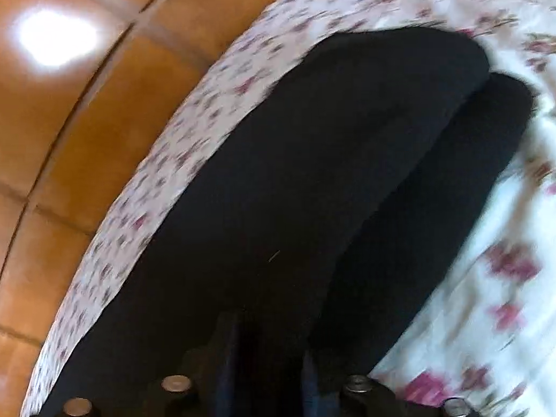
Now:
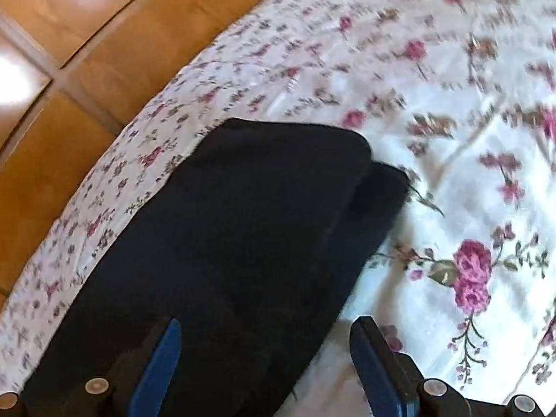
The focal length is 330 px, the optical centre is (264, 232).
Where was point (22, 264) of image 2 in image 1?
[108, 204]
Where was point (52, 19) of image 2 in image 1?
out of view
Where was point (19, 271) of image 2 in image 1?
[105, 211]
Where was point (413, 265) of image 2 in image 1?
[548, 179]
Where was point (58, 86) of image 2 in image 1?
[140, 29]
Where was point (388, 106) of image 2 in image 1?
[498, 25]
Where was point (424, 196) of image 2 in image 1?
[550, 110]
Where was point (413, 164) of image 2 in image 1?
[535, 78]
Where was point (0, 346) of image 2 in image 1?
[82, 285]
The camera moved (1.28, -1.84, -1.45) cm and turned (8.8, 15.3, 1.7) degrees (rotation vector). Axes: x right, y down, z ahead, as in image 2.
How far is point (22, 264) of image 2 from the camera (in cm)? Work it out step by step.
Same point in image 1: (108, 204)
Lens distortion: too large to triangulate
Estimated depth ≈ 47.8 cm
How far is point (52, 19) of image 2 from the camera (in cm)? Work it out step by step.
Same point in image 1: out of view, so can't triangulate
Estimated depth ≈ 35.3 cm
